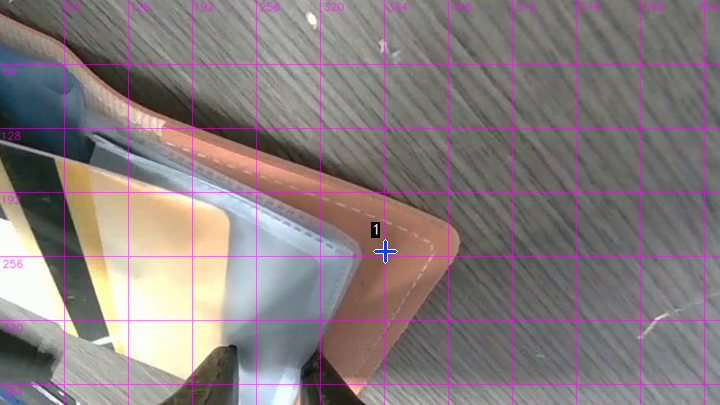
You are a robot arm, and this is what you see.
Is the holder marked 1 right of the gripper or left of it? right
